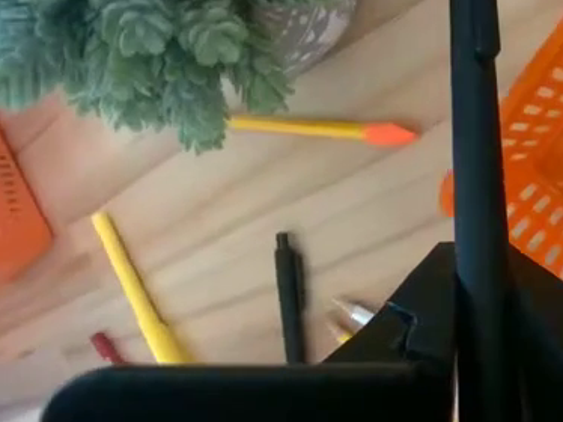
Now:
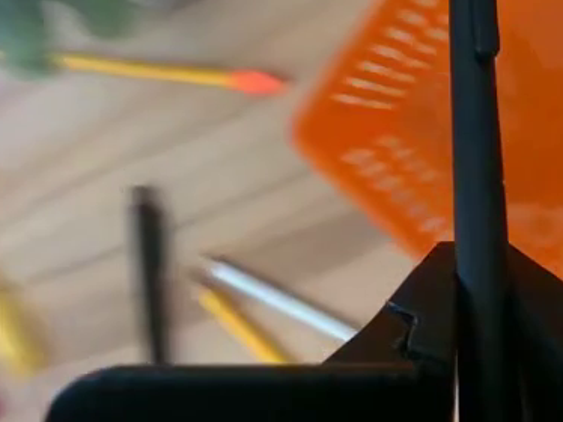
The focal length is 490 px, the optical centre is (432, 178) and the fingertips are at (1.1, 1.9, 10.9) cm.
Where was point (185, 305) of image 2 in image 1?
[325, 344]
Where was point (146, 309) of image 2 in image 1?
[293, 345]
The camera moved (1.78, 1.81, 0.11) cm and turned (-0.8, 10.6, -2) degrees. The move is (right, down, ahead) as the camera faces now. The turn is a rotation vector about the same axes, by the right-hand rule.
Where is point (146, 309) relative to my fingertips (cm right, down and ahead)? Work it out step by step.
Same point in image 1: (293, 345)
Lens distortion: small
Without the rotation = (293, 345) rotated by (0.8, -10.6, 2) degrees = (183, 343)
Shift in x = 183 - 146 = 37 px
Pixels from centre = 183 - 432 = -249 px
Depth = (focal length * move right - pixels from centre * move ahead) / shift = (490 * 1.78 - (-249) * 0.11) / 37 = (872.2 - (-27.39)) / 37 = 899.59 / 37 = 24.3 cm
Right of the camera ≈ -14.3 cm
Down from the camera ≈ 6.6 cm
Offset = (right, down, depth) - fingertips = (-14.3, 6.6, 24.3) - (1.1, 1.9, 10.9) = (-15.4, 4.7, 13.4) cm
Would closing now pinch that exact spot? no
